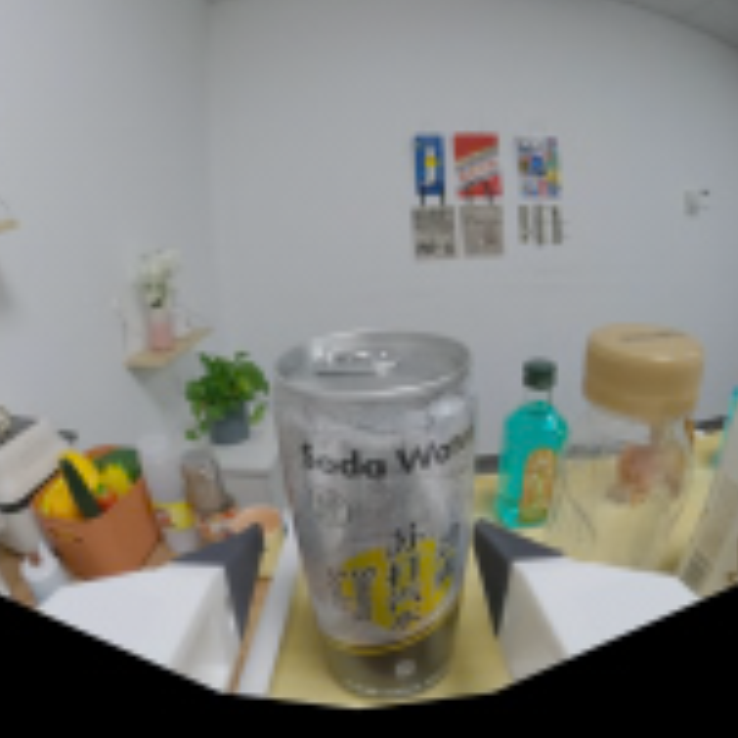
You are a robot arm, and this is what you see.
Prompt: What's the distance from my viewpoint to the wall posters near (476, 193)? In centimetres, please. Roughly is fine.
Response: 173 cm

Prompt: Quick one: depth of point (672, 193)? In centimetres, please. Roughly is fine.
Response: 166 cm

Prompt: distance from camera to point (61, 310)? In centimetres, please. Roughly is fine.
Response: 87 cm

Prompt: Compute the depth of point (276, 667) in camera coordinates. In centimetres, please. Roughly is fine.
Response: 15 cm

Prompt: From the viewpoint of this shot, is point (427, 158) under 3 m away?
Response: yes

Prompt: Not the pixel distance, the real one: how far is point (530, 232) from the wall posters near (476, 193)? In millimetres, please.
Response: 306 mm

